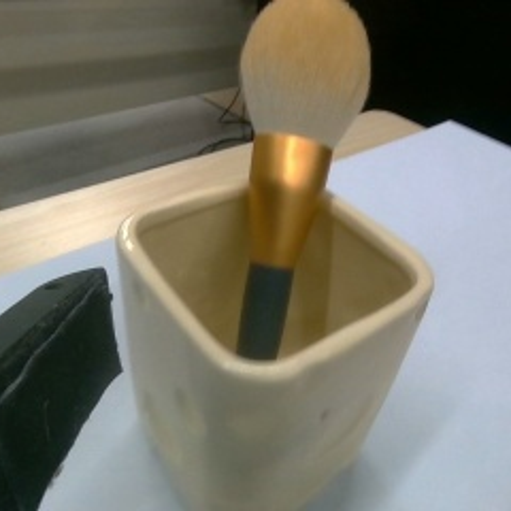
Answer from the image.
Would the gold ferrule have a bigger row number than the cream square cup in an image array where row 0 is the top?
[a] no
[b] yes
Answer:
a
If y coordinates were measured upward from the bottom edge of the photo, which of the gold ferrule or the cream square cup would have the smaller y?
[a] the gold ferrule
[b] the cream square cup
Answer:
b
